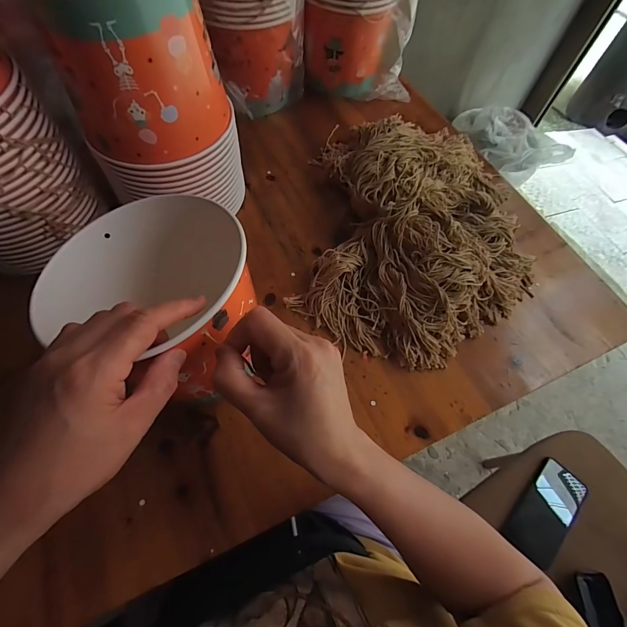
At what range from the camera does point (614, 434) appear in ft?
3.423

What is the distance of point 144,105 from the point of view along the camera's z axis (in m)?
0.304

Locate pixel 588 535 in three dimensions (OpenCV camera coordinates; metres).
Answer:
(0.444, 0.359, 0.553)

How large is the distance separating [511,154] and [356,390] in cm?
97.4

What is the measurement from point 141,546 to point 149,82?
40.2 cm

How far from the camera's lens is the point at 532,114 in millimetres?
1239

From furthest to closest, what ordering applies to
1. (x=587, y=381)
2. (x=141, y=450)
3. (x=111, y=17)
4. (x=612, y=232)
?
(x=612, y=232) → (x=587, y=381) → (x=141, y=450) → (x=111, y=17)

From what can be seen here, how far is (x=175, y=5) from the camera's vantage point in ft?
0.884

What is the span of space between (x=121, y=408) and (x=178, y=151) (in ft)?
0.887

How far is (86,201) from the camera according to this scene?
40.8 centimetres

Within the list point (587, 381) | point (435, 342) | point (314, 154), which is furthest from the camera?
point (587, 381)

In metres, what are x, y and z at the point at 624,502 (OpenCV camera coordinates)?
(0.522, 0.317, 0.574)

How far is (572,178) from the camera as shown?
1.677 meters

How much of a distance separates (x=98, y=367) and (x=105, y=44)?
254mm

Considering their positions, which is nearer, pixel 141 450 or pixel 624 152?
pixel 141 450

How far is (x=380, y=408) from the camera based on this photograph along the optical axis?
36.6 cm

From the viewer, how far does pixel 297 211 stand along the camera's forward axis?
483 millimetres

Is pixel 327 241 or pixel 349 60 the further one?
pixel 349 60

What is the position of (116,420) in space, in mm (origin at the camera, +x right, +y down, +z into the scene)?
(-105, 57, 183)

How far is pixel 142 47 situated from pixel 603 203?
78.82 inches

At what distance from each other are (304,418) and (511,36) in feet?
4.246

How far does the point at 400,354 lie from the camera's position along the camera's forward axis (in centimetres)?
38.7

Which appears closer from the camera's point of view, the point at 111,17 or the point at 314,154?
the point at 111,17
